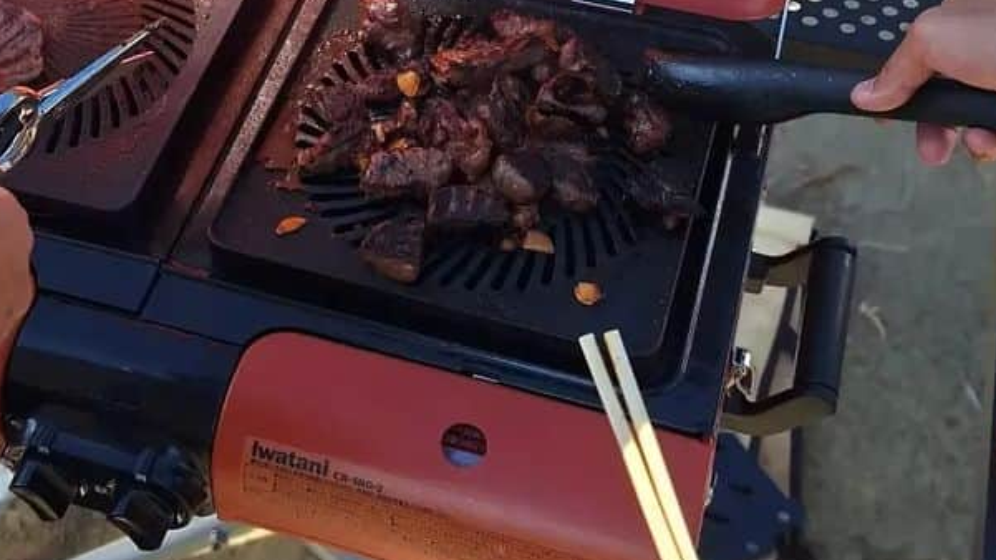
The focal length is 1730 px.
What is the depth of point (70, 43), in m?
0.88
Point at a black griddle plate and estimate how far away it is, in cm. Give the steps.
Pixel: (474, 267)
Endpoints: (239, 176), (749, 207)
Span in the image = sqrt((749 - 239)^2 + (207 - 176)^2) = 511 px
Real span: about 23.1 cm
Distance = focal length * real span / span in the image = 1730 * 23.1 / 511 = 78.2 cm
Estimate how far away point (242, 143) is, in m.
0.84
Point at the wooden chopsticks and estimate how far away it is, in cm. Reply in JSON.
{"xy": [650, 481], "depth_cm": 69.9}
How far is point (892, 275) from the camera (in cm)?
136.7
